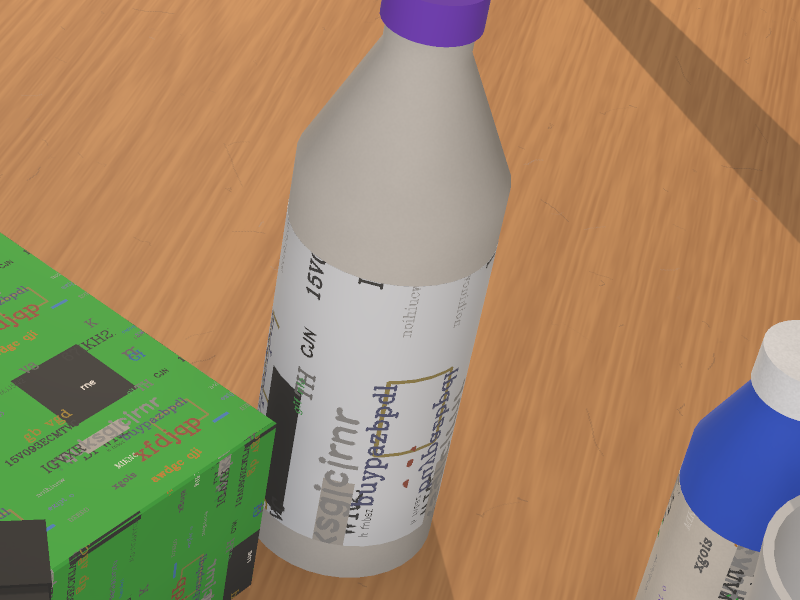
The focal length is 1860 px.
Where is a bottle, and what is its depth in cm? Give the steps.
Location: (381, 294)
Opposite edges: (278, 267), (484, 299)
Size in the image = √((484 - 278)² + (299 - 267)²) = 208 px
Real size ≈ 6.4 cm
Distance from the camera = focal length · real size / size in the image = 1860 · 6.4 / 208 = 57.2 cm
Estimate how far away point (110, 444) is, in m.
0.543
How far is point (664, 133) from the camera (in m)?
0.870
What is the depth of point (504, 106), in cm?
86.6
